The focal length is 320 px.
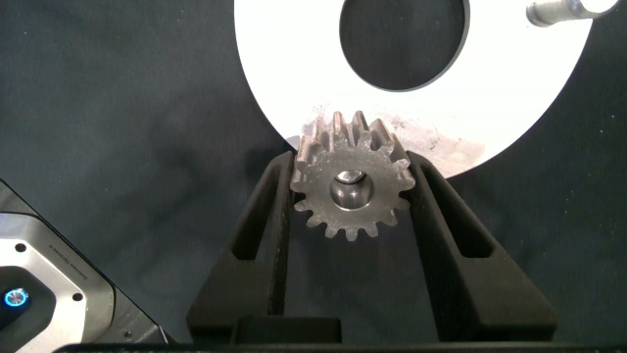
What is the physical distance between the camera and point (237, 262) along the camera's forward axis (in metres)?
0.08

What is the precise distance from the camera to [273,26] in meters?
0.13

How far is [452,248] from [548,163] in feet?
0.33

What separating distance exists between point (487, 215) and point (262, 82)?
0.415ft

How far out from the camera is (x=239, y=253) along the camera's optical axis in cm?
8.2

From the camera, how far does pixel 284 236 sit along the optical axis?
0.09 metres

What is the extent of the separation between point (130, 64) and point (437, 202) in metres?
0.15

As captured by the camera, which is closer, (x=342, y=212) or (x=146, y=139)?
(x=342, y=212)

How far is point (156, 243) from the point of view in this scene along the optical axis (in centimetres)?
19.3

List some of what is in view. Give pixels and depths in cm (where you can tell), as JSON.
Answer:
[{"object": "white disc", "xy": [283, 59], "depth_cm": 13.6}, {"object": "planetary gear", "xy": [350, 188], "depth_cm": 11.6}, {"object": "bare carrier pin", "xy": [563, 10]}]

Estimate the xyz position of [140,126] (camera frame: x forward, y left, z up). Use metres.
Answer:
(0.164, 0.092, 0.026)

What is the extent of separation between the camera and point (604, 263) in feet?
0.53

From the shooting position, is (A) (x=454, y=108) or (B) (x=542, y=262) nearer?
(A) (x=454, y=108)

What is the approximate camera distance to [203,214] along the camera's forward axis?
7.09 inches

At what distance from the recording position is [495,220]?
0.522 feet

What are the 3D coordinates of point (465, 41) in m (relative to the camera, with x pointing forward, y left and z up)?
(0.123, -0.058, 0.053)

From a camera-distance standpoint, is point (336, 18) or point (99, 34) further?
point (99, 34)
